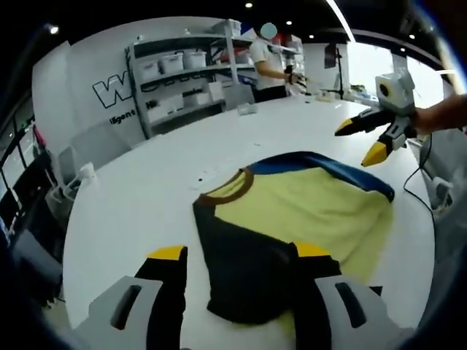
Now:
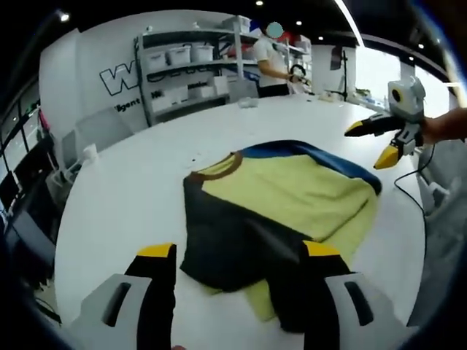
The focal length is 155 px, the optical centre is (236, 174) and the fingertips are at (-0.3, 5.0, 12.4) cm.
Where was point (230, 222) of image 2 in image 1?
[250, 252]
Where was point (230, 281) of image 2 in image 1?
[255, 314]
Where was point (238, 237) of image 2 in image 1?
[261, 268]
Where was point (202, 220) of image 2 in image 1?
[220, 251]
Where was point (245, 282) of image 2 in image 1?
[273, 314]
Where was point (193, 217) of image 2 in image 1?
[209, 248]
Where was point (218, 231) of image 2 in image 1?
[240, 264]
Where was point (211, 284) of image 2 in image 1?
[237, 320]
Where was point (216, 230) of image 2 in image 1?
[237, 263]
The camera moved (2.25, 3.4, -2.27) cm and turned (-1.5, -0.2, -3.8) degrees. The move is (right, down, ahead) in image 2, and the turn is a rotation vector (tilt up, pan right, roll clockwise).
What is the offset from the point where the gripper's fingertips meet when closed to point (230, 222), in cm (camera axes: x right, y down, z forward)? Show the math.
Same point in image 1: (250, 252)
Lens distortion: too large to triangulate
Depth ≈ 22.2 cm
Right of the camera = (x − centre x) × depth / focal length = (230 − 236) × 22.2 / 155 = -0.9 cm
Down from the camera = (y − centre y) × depth / focal length = (222 − 174) × 22.2 / 155 = 6.9 cm
Offset = (right, down, depth) − fingertips = (-0.9, 6.9, 22.2) − (-0.3, 5.0, 12.4) = (-0.6, 1.9, 9.8) cm
Between the fingers? no
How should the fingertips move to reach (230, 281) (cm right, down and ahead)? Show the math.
Same point in image 1: (255, 314)
Lens distortion: too large to triangulate
Depth ≈ 14.3 cm
Right of the camera ≈ -0.6 cm
Down from the camera ≈ 11.9 cm
Offset = (right, down, depth) − fingertips = (-0.6, 11.9, 14.3) − (-0.3, 5.0, 12.4) = (-0.3, 6.9, 1.9) cm
Between the fingers? no
